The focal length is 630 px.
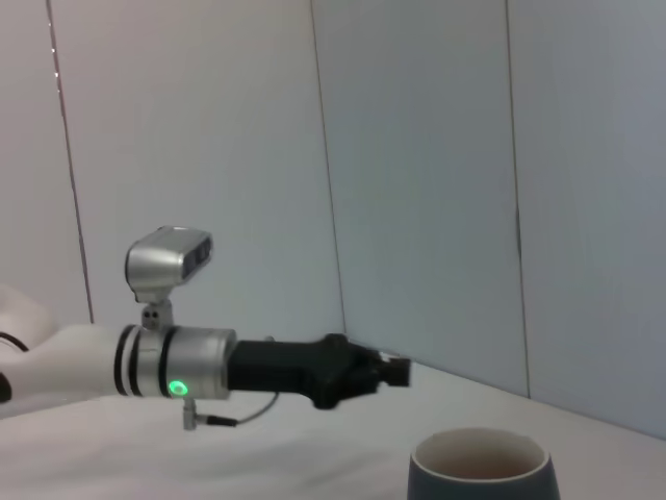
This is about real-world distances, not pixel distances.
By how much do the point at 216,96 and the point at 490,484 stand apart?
0.738 metres

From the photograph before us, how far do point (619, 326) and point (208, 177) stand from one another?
0.590 metres

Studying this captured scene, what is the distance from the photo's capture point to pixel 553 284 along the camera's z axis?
0.644 metres

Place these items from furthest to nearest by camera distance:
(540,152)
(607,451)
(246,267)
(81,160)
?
(246,267), (81,160), (540,152), (607,451)

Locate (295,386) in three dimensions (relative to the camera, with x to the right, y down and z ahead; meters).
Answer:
(-0.035, 0.104, 0.485)

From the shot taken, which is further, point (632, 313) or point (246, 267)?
point (246, 267)

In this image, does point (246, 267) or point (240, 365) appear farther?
point (246, 267)

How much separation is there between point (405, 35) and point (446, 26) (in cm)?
7.9

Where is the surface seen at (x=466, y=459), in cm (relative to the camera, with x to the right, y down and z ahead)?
(7.9, 12.9, 39.4)

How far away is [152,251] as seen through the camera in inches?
18.63

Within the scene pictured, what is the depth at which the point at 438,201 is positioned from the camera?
781 millimetres

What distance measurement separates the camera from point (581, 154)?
59.3cm

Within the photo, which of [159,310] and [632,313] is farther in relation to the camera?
[632,313]

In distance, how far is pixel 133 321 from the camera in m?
0.880

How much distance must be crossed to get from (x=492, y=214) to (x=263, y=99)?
42.9 centimetres

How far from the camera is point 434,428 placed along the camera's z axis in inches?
25.08

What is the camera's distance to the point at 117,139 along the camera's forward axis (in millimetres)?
862

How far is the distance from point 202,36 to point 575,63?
21.53 inches

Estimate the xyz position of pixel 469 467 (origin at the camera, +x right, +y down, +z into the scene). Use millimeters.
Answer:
(80, 134, 393)

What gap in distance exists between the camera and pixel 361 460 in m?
0.575

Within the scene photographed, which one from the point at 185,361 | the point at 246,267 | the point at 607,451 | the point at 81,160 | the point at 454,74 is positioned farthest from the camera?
the point at 246,267

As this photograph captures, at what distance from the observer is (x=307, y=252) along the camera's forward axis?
3.288 feet

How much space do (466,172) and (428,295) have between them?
7.09 inches
